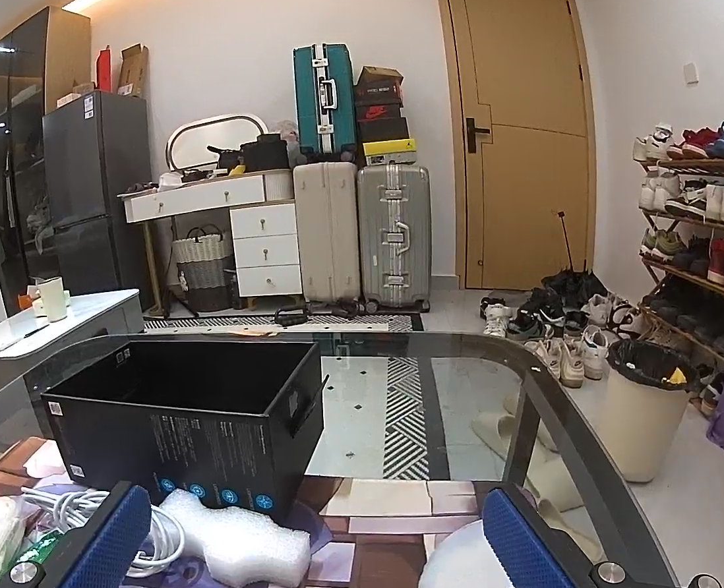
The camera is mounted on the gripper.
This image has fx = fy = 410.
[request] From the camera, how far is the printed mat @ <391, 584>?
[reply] About 6.4 inches.
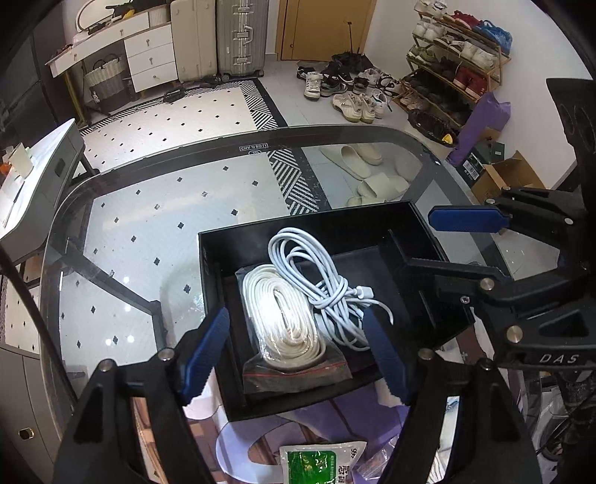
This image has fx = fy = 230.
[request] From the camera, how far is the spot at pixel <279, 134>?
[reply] About 12.8 inches.
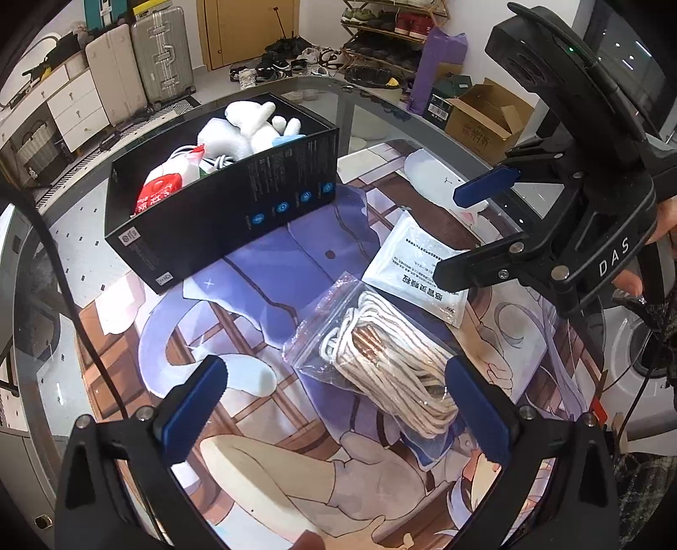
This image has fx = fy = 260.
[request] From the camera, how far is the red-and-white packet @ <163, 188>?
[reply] About 5.7 inches.
